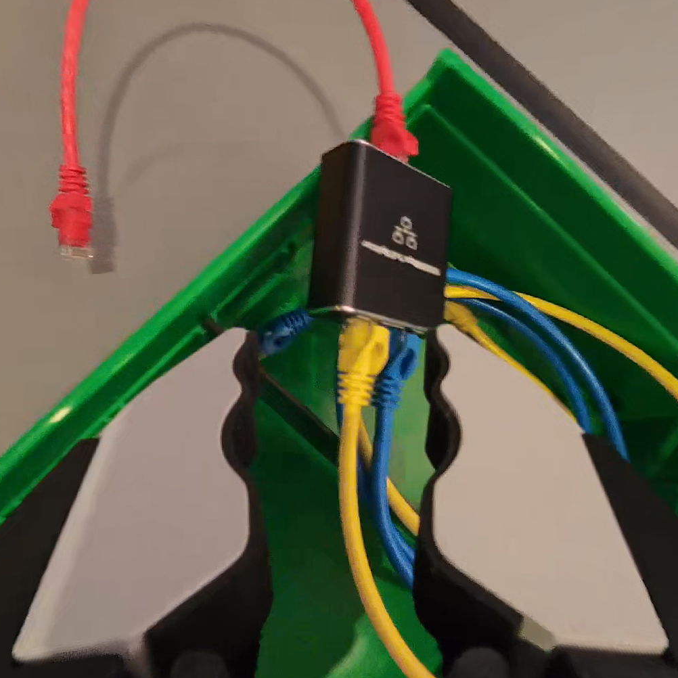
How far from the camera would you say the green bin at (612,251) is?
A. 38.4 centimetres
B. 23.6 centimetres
B.
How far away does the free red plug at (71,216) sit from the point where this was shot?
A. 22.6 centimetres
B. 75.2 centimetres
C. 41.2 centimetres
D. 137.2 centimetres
A.
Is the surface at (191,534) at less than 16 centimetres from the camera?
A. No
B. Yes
B.
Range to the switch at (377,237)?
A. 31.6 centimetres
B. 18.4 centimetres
B.
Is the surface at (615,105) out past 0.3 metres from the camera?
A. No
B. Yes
B.
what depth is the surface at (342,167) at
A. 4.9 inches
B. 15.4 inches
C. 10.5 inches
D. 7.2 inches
D.
